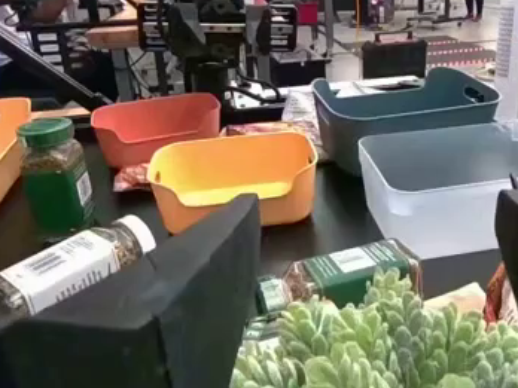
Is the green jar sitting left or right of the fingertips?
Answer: Going by the photo, left.
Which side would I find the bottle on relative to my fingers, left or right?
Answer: Should be left.
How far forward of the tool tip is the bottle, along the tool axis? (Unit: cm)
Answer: That'd be 18 cm.
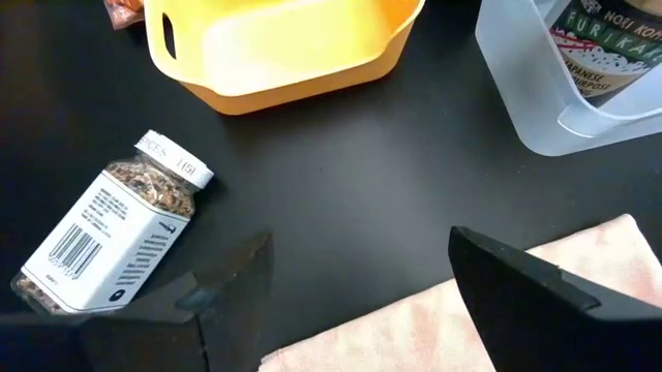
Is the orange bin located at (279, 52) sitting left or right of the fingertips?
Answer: Going by the photo, left.
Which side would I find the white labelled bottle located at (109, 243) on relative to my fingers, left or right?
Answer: Should be left.
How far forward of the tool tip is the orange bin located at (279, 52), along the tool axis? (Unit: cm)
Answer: That'd be 17 cm.
